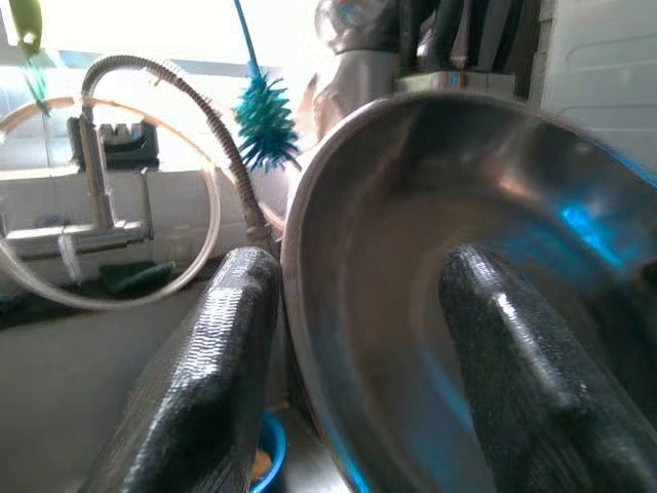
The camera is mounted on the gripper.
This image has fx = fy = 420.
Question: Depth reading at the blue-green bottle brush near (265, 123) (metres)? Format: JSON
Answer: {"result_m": 0.371}

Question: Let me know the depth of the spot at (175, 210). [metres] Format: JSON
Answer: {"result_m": 0.483}

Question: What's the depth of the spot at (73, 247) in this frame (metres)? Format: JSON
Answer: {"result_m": 0.389}

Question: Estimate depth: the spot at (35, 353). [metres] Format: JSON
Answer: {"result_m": 0.407}

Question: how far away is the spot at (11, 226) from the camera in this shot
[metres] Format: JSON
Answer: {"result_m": 0.420}

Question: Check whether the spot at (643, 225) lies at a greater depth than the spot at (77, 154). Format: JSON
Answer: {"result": false}

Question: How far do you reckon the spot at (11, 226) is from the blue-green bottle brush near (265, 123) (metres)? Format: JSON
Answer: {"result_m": 0.292}

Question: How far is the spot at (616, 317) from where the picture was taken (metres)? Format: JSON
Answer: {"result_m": 0.181}

